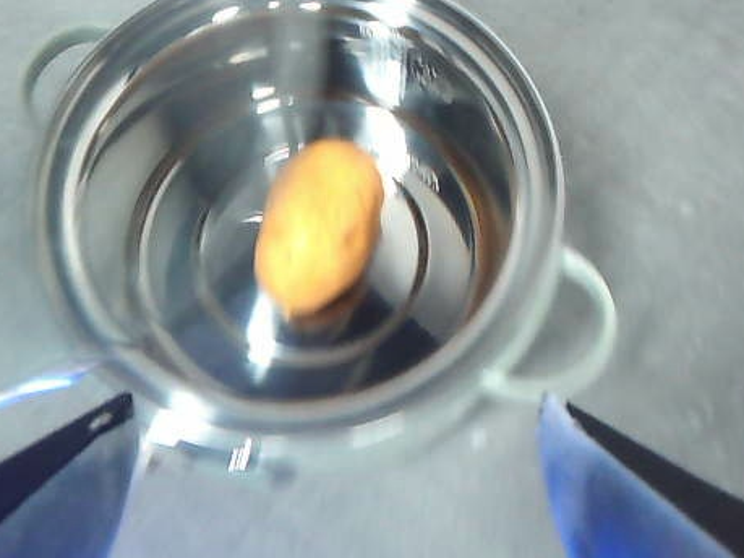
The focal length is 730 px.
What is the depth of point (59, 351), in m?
0.449
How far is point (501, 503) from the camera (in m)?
0.406
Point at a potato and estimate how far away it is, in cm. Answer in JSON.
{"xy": [316, 229], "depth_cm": 34.4}
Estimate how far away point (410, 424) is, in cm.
29.3
